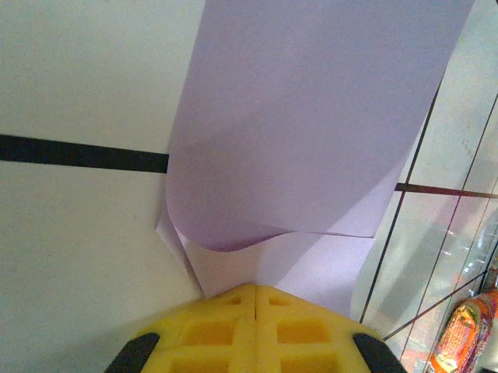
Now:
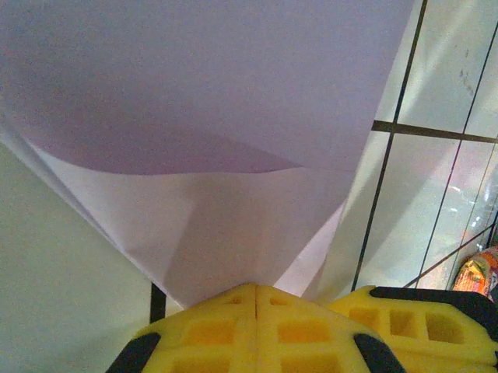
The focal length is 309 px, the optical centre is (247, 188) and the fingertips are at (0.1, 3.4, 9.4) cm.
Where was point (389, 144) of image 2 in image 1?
[400, 201]
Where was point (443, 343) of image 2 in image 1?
out of view
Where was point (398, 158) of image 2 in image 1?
[407, 211]
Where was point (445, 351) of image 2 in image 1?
out of view
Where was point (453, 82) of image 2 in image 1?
[456, 148]
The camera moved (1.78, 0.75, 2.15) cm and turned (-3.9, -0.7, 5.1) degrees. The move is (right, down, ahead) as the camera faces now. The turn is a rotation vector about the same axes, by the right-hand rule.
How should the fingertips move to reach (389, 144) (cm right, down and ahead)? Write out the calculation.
Match in image 1: (400, 201)
Lens distortion: small
Without the rotation = (400, 201) rotated by (3.9, 0.7, -5.1) degrees = (404, 166)
Parallax in y = 166 − 144 = 22 px
Pixels from centre = 166 − 188 = -22 px
Depth = (focal length × move down − pixels from centre × move ahead) / parallax = (309 × 0.75 − (-22) × 2.15) / 22 = (231.75 − (-47.3)) / 22 = 279.05 / 22 = 12.7 cm
Right of the camera = (x − centre x) × depth / focal length = (389 − 247) × 12.7 / 309 = 5.8 cm
Down from the camera = (y − centre y) × depth / focal length = (144 − 188) × 12.7 / 309 = -1.8 cm
Offset = (right, down, depth) − fingertips = (5.8, -1.8, 12.7) − (0.1, 3.4, 9.4) = (5.7, -5.2, 3.3) cm
Between the fingers? no
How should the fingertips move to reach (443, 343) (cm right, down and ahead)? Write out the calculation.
Match in image 1: out of view, so can't triangulate
Depth ≈ 9.3 cm
Right of the camera = (x − centre x) × depth / focal length = (443 − 247) × 9.3 / 309 = 5.9 cm
Down from the camera = (y − centre y) × depth / focal length = (343 − 188) × 9.3 / 309 = 4.7 cm
Offset = (right, down, depth) − fingertips = (5.9, 4.7, 9.3) − (0.1, 3.4, 9.4) = (5.8, 1.3, -0.1) cm
Between the fingers? no
